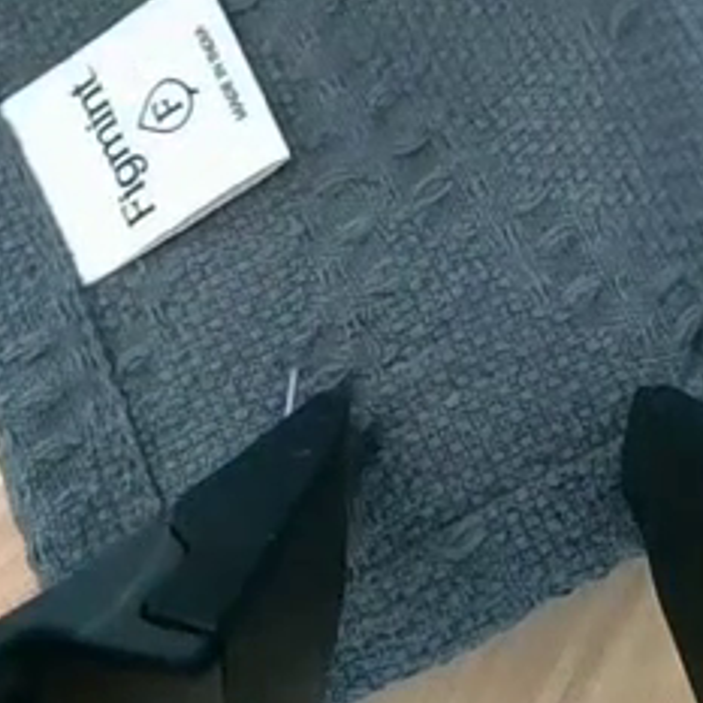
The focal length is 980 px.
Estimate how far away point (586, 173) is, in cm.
10.7
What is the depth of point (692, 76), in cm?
10.7
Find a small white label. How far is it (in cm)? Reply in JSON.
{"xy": [146, 131], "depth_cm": 11.3}
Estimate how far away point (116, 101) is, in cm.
11.4
